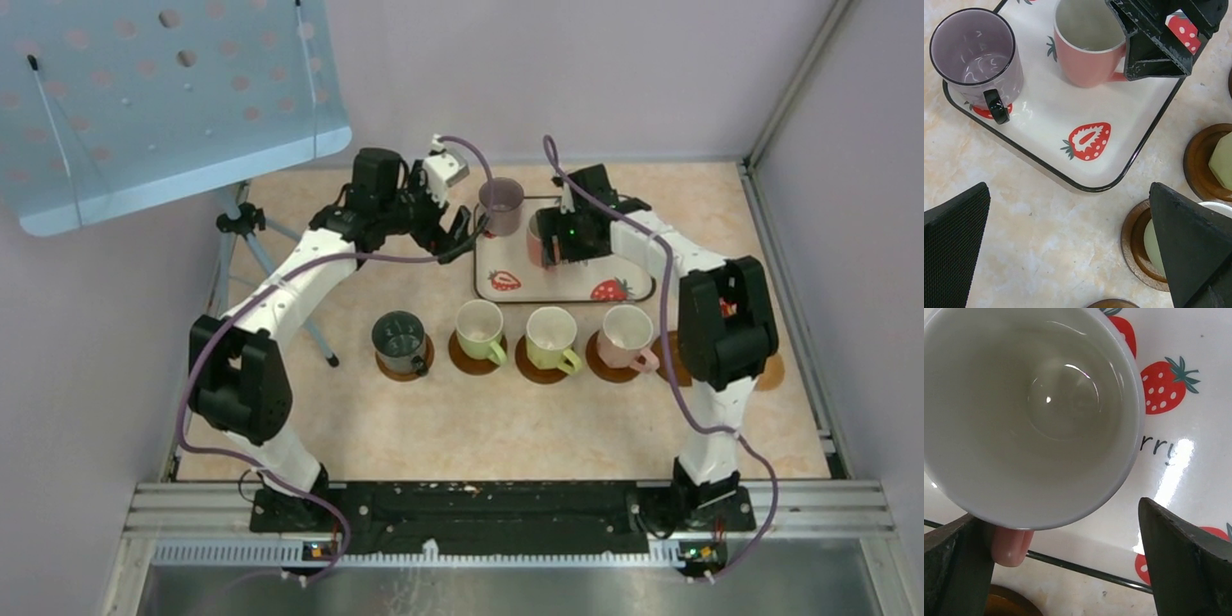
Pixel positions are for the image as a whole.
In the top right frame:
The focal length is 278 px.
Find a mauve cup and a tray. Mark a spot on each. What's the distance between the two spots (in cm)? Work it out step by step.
Mauve cup: pixel (975, 54), depth ≈ 35.5 cm
Tray: pixel (1049, 115), depth ≈ 36.2 cm
Gap across the image ≈ 12.2 cm
Depth gap = 36.2 - 35.5 = 0.7 cm
Distance = √(gap across the image² + depth gap²) = √(12.2² + 0.7²) = 12.2 cm
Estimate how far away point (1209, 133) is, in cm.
35.2
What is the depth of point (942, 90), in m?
0.37
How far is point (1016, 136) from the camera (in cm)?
35.6
